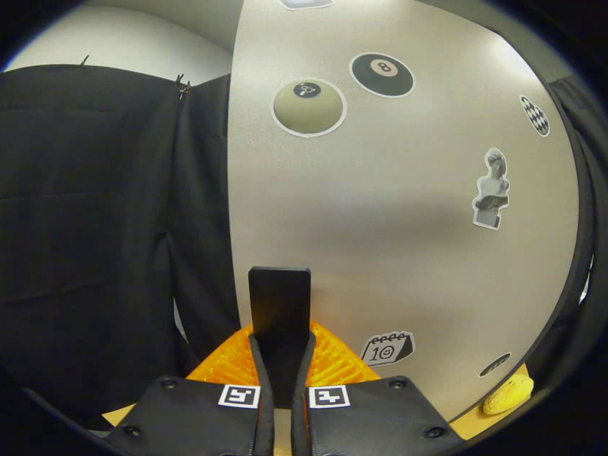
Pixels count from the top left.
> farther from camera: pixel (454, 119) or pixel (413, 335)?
Pixel (413, 335).
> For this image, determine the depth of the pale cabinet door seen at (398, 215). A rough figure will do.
120 millimetres.
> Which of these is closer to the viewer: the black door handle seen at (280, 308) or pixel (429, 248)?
The black door handle seen at (280, 308).
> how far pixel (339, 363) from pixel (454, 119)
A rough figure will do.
165 millimetres.
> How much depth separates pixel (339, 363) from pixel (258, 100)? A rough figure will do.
30 millimetres.
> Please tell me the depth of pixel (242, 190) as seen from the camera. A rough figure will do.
122 millimetres.
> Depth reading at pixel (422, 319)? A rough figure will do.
131 millimetres.
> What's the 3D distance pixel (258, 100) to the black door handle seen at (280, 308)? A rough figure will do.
129 millimetres.
